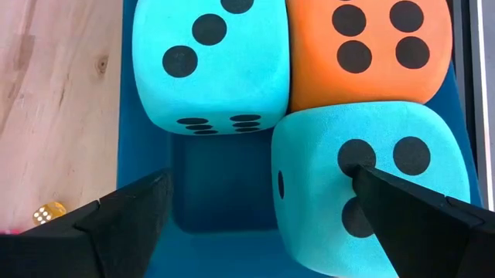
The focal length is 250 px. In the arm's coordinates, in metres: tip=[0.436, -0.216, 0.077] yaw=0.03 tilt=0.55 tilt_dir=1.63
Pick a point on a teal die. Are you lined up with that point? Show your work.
Teal die: pixel (321, 197)
Where the gripper would land: (262, 182)
Offset right in the picture ≈ 0.022 m
Offset up in the picture ≈ -0.008 m
Picture right, in the arm's axes = (cos(yaw), sin(yaw)) = (cos(0.03), sin(0.03)) = (1.000, 0.030)
Picture up, in the arm's axes = (-sin(yaw), cos(yaw)) = (-0.030, 1.000)
Move = offset right × picture right + offset up × picture up = 0.022 × (1.000, 0.030) + (-0.008) × (-0.030, 1.000) = (0.022, -0.007) m
Target = tip + move = (0.436, -0.216) + (0.022, -0.007) = (0.458, -0.223) m
Length of the move = √(0.022² + (-0.007)²) = 0.023 m
Lined up (within 0.02 m)? 0.023 ≥ 0.02, so no
